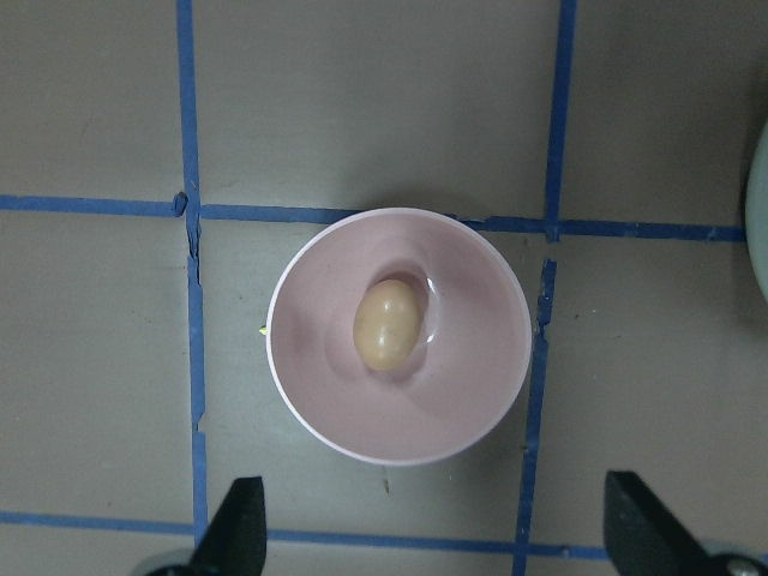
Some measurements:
Question: Follow the gripper's pointing line: does it get within 10 mm of the egg seen at [388, 317]? Return a boolean.
Answer: False

Question: Robot self-check: advance 300 mm in gripper direction; still short of the pink bowl seen at [417, 413]? Return a boolean.
Answer: False

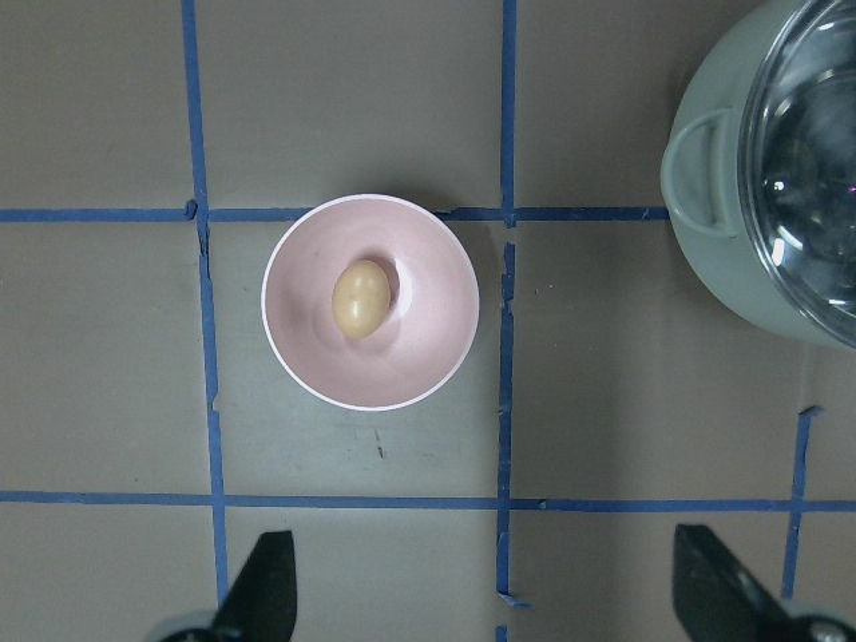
Question: Follow the gripper's pointing line: does it get within 30 mm of the pink bowl seen at [384, 371]? Return a boolean.
Answer: False

Question: Robot self-check: advance 600 mm in gripper direction; still short of the pink bowl seen at [384, 371]? Return a boolean.
Answer: False

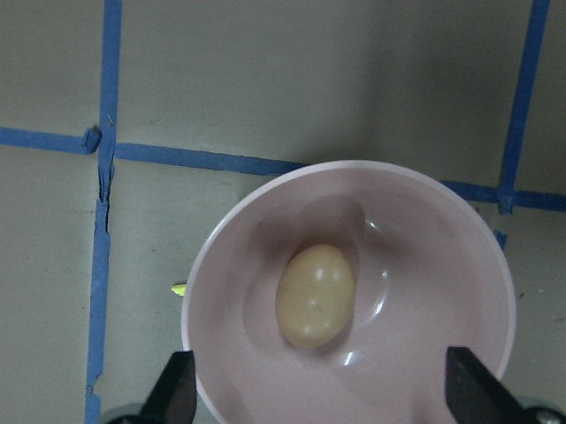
Question: Robot self-check: advance 37 mm in gripper direction; still short of the pink bowl seen at [435, 284]? Return a boolean.
Answer: True

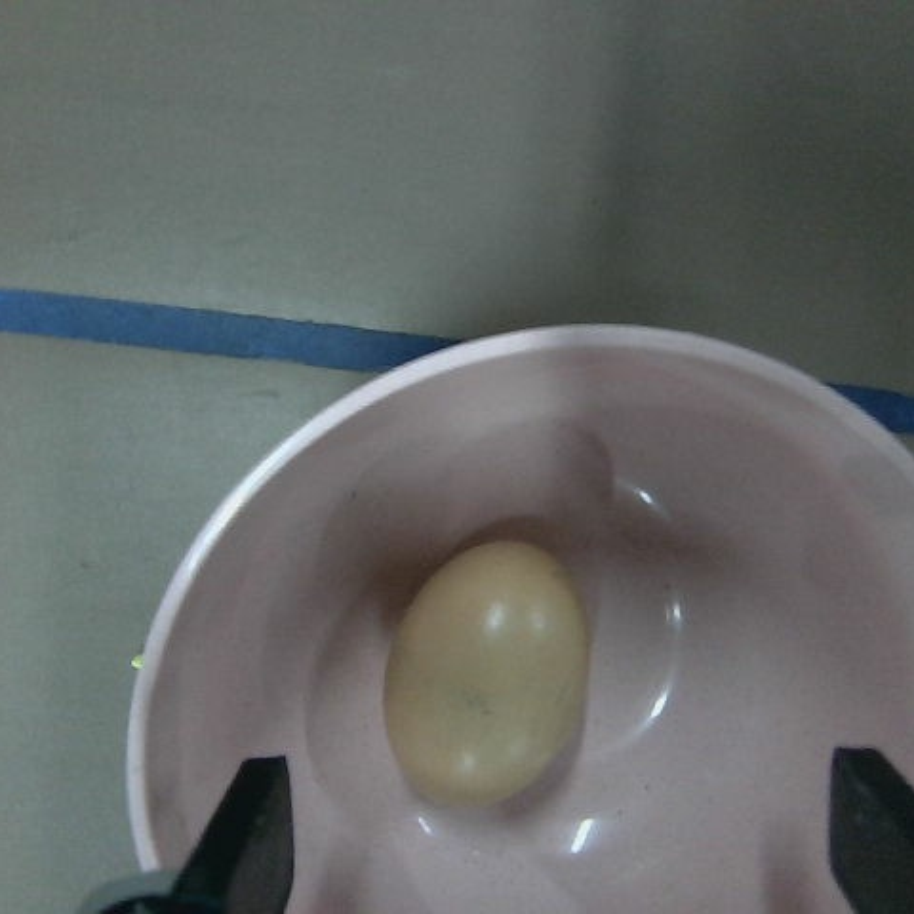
Question: Robot self-check: advance 70 mm in gripper direction; still short of the pink bowl seen at [791, 600]? Return a boolean.
Answer: False

